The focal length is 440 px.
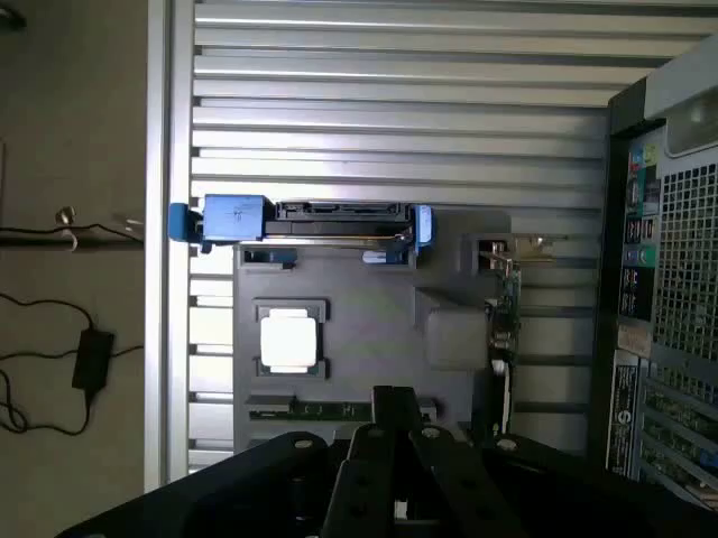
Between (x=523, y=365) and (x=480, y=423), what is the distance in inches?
3.24

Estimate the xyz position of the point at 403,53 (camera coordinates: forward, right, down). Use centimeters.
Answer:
(34.6, 3.6, -17.4)

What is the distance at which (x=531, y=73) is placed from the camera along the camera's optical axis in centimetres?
34.3

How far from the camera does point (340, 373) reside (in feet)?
1.138

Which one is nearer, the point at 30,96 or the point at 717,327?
the point at 717,327

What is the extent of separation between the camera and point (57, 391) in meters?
1.231

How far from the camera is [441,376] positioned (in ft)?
1.132

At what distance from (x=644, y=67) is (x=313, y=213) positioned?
315mm

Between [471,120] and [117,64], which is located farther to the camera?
[117,64]

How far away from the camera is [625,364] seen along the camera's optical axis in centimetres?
33.2

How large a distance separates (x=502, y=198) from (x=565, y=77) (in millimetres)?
107

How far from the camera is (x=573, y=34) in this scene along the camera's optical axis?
1.118ft

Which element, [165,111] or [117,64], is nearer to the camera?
[165,111]

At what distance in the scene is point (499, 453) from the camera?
0.100 m

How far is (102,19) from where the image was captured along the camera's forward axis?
118.2 cm

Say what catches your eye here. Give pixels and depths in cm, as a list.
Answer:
- ram (305,409): 34.4 cm
- blue-framed hard drive (303,221): 19.7 cm
- grey fixture (370,303): 34.5 cm

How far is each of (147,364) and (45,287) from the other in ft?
3.633

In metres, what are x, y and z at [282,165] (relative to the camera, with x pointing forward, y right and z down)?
(0.351, -0.060, -0.087)
